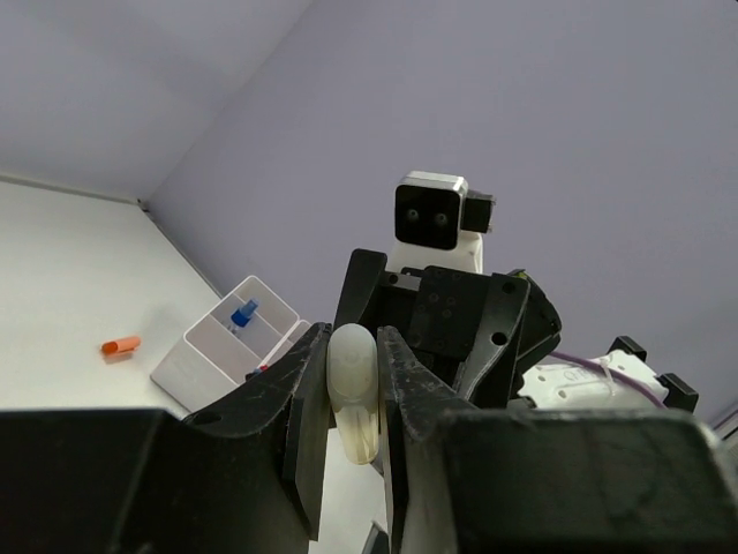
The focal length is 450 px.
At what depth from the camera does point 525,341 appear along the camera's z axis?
1.026 feet

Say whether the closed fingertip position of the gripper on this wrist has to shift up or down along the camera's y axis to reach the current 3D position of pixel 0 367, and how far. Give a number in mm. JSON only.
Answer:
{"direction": "down", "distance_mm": 60}

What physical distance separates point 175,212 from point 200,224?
0.062 metres

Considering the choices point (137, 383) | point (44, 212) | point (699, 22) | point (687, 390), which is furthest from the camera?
point (699, 22)

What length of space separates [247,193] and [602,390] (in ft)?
2.347

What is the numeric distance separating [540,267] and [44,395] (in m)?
0.707

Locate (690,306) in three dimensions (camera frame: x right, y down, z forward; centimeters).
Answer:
(51.6, 3.7, 72.5)

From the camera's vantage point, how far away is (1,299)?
46.0 centimetres

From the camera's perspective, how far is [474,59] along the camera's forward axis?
785 millimetres

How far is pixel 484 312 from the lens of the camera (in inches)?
9.24

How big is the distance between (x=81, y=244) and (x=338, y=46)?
0.560 meters

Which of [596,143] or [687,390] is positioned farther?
[596,143]

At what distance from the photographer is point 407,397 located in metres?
0.085

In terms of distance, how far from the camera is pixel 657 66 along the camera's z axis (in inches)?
28.40

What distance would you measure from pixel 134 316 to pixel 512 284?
53.5 cm

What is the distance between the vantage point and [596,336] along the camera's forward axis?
29.87 inches

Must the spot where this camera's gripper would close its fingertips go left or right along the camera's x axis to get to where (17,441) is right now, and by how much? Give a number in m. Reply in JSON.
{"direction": "left", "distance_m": 0.021}

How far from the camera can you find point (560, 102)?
2.481 feet

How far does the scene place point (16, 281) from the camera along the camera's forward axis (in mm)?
494

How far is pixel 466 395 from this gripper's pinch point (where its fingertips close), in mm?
71

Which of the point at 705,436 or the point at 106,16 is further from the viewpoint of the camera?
the point at 106,16

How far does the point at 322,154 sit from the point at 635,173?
54.5 cm

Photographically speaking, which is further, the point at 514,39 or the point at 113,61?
the point at 514,39

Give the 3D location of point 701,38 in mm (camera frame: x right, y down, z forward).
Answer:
(521, -387, 707)

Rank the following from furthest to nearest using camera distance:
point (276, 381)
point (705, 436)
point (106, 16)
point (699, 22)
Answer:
point (699, 22) → point (106, 16) → point (276, 381) → point (705, 436)

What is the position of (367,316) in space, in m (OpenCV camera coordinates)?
(-0.003, 0.018, 0.251)

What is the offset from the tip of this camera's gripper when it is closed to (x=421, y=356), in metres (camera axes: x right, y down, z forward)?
(0.034, 0.025, 0.106)
